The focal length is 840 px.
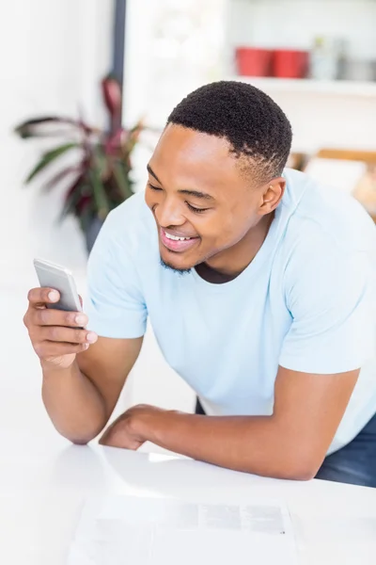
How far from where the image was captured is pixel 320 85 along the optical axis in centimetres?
313

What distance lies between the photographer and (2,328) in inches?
70.2

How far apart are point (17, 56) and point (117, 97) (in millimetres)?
529

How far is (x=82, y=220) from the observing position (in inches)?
117

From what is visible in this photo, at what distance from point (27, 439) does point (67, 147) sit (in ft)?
5.72

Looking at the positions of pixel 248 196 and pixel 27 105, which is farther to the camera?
pixel 27 105

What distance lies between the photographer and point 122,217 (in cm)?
139

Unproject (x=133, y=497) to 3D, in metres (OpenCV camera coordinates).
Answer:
(-0.07, 0.28, 1.08)

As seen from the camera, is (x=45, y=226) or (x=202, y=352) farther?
(x=45, y=226)

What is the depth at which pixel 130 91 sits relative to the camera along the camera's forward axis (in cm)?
347

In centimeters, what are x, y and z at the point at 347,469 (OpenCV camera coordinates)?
(28, 32, 146)

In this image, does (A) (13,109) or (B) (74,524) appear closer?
(B) (74,524)

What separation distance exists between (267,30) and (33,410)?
2162 millimetres

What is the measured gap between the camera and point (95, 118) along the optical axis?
3.33m

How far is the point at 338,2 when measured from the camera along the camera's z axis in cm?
321

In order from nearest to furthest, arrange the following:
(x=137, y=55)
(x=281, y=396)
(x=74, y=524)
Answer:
(x=74, y=524)
(x=281, y=396)
(x=137, y=55)

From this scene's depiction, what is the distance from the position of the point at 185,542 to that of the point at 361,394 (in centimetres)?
57

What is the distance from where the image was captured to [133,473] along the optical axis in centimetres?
116

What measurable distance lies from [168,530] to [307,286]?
414 millimetres

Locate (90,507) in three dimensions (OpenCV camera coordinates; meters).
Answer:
(-0.12, 0.28, 1.05)

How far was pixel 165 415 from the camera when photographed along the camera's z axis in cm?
131

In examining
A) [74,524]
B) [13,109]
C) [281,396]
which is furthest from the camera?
[13,109]

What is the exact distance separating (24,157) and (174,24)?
96cm
